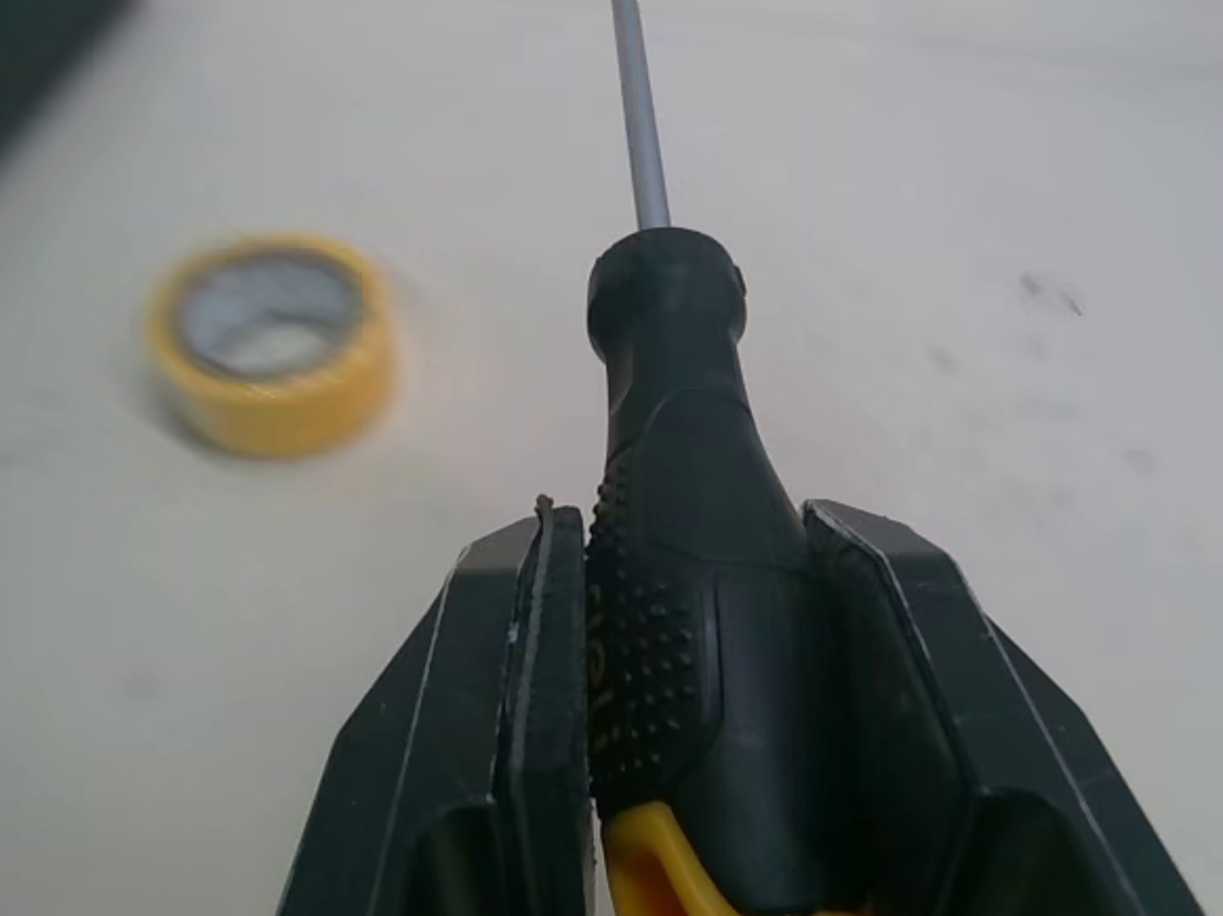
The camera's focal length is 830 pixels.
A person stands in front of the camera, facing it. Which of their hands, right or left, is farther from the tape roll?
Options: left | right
left
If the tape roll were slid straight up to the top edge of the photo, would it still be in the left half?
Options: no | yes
yes
